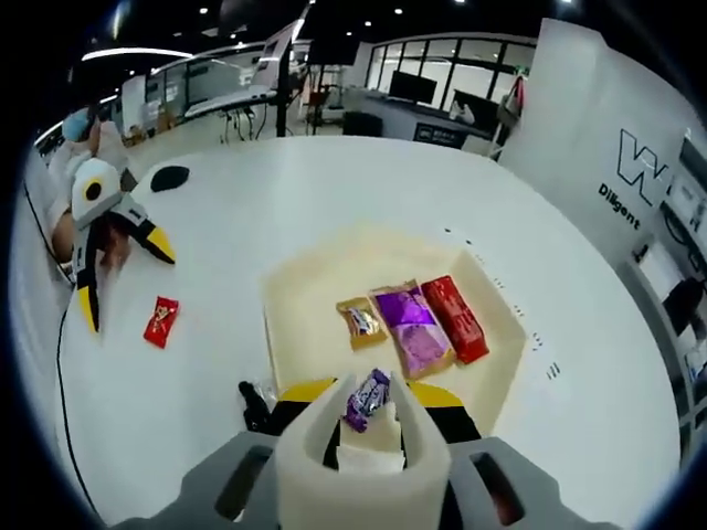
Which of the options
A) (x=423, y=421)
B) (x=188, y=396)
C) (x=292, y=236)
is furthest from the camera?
(x=292, y=236)

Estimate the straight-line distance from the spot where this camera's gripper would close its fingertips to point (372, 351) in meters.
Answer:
0.037

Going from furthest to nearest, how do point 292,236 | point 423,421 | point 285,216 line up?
point 285,216
point 292,236
point 423,421

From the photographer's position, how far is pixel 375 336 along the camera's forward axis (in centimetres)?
17.4

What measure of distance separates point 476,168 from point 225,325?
718 mm

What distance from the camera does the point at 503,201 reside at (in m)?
0.399

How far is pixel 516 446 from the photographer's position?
3.83 inches

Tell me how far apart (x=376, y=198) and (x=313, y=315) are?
253mm

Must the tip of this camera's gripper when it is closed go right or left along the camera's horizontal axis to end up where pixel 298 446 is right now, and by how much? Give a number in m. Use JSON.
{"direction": "left", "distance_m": 0.030}

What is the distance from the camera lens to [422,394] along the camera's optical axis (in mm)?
86

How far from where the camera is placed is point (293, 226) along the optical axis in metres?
0.299

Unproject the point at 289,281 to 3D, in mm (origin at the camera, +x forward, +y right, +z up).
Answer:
(219, -74, -6)

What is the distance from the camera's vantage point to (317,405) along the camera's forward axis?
7.4cm

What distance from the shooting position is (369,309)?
0.194 metres

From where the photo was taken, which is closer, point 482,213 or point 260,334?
point 260,334

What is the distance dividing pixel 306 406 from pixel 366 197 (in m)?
0.352

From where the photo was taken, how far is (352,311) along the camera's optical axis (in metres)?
0.192

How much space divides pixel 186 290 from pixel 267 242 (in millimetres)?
119

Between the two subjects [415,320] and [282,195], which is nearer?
[415,320]

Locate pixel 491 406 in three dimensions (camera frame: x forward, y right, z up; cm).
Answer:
(12.4, 8.5, -9.0)

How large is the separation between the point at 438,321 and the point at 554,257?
0.750 feet

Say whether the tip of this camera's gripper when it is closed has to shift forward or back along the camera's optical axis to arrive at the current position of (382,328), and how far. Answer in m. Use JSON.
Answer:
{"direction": "forward", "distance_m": 0.052}

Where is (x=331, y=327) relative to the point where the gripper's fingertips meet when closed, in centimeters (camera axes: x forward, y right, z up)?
(5.2, -3.8, 1.4)

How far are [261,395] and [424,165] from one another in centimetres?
61.0

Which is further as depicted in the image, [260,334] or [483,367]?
[260,334]

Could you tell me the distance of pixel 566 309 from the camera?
17.8 cm

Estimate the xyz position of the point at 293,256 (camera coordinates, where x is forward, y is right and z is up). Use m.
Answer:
(0.248, -0.080, 0.020)
